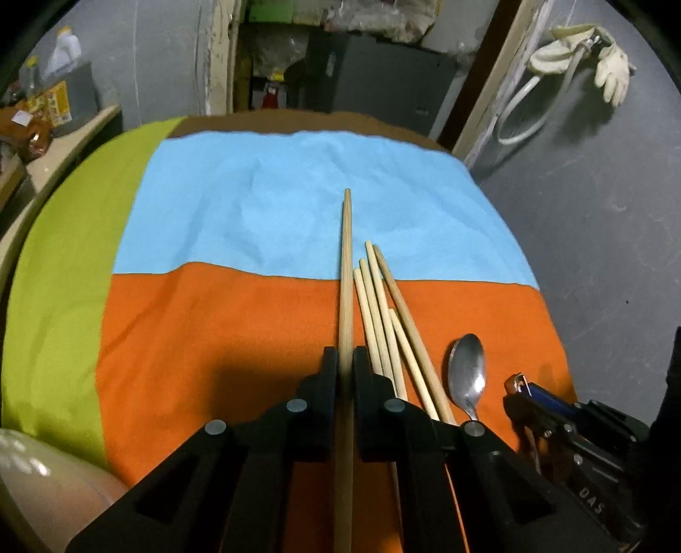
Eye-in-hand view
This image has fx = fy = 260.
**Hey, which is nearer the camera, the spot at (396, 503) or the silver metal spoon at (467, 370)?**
The spot at (396, 503)

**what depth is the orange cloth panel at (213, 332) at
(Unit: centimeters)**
11.8 centimeters

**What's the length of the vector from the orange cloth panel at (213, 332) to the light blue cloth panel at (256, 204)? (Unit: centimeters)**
8.8 centimeters

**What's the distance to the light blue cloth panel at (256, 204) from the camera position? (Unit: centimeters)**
16.0 centimeters

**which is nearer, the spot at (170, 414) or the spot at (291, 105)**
The spot at (170, 414)

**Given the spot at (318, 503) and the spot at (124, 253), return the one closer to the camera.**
The spot at (318, 503)

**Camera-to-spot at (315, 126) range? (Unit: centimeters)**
24.6 centimeters

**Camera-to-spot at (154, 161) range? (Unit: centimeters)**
16.4 centimeters

